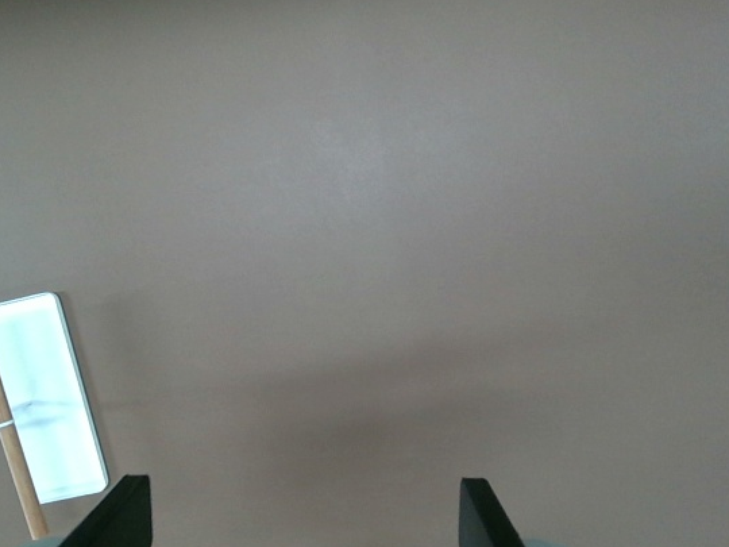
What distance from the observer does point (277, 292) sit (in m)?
0.58

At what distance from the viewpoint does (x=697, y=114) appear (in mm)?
561

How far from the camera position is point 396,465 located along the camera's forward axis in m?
0.59

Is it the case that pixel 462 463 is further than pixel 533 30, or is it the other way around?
pixel 462 463

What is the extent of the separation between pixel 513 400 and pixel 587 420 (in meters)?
0.09

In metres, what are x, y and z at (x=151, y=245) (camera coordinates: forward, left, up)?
(0.575, 0.238, 0.032)

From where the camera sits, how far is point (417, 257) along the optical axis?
1.884 feet

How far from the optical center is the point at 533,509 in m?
0.59

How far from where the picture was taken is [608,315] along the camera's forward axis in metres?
0.58

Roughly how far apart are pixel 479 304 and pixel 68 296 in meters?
0.47

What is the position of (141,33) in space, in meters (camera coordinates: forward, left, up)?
(0.558, 0.241, 0.259)

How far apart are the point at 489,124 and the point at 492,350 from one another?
0.24 m

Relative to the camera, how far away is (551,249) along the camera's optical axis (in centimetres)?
57.3

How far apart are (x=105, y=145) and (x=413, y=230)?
35.2 cm

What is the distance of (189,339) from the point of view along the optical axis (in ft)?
1.91

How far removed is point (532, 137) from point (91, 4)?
494 millimetres

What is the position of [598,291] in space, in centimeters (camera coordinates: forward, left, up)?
(57.5, -25.3, -1.9)

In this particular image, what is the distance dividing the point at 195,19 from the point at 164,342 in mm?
354

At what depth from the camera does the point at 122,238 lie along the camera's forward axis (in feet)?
1.89
